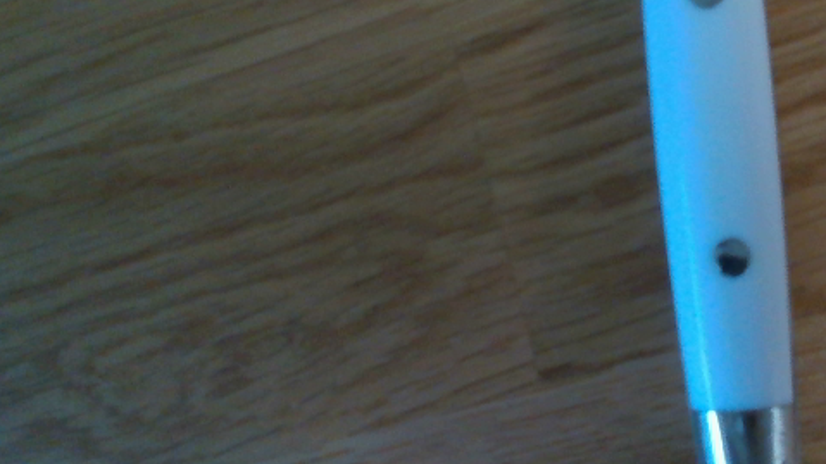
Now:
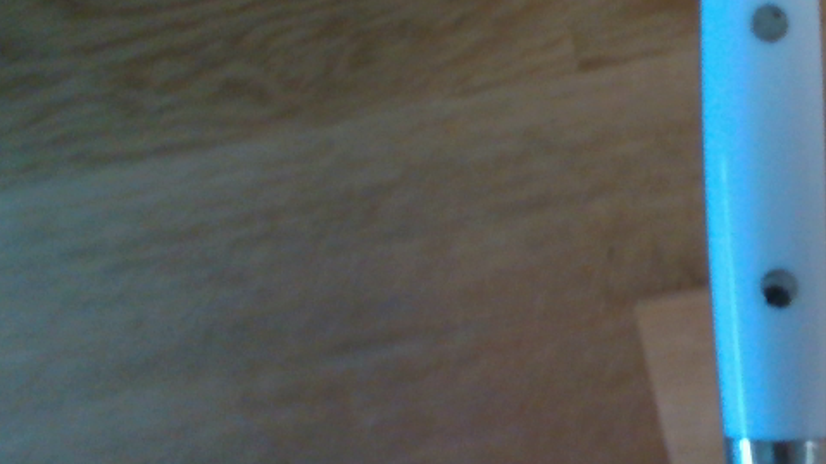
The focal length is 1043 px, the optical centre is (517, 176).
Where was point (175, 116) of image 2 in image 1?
out of view
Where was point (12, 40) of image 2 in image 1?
out of view
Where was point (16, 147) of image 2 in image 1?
out of view
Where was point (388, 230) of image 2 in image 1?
out of view
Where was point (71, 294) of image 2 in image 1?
out of view
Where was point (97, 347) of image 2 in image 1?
out of view
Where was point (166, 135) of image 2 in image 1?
out of view
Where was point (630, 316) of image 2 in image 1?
out of view
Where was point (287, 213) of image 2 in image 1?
out of view
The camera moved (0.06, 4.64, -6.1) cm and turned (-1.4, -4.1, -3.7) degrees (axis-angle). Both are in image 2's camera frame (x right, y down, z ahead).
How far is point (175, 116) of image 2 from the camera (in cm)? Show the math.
Same point in image 1: out of view, so can't triangulate
Depth by eye: about 22.0 cm
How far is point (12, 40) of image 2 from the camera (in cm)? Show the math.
Same point in image 1: out of view, so can't triangulate
Depth by eye: about 22.4 cm
